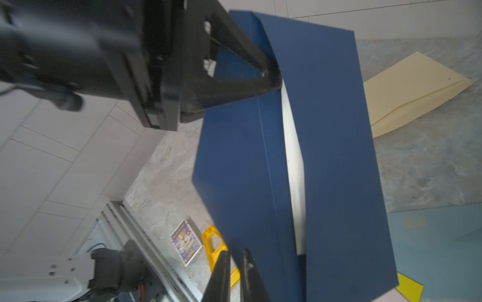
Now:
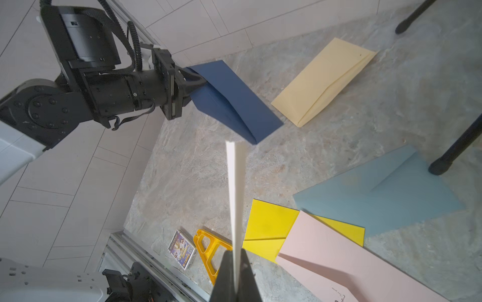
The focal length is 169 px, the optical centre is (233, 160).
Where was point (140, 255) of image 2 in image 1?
[136, 233]
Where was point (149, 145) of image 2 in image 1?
hidden
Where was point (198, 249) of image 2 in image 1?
[205, 247]
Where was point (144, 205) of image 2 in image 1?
[151, 181]
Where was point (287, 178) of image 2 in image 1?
hidden
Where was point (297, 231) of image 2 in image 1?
hidden
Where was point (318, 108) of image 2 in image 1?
[381, 127]
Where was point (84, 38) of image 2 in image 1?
moved
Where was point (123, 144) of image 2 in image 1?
hidden
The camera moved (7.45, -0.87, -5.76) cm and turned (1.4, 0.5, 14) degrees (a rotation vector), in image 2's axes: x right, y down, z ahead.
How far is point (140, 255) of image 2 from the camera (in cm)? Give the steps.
In image 1: (136, 233)
Lens distortion: small, but non-square pixels can throw off triangulation
Estimated depth: about 56.3 cm
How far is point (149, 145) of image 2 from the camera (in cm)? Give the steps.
In image 1: hidden, so can't triangulate
Estimated depth: about 77.3 cm
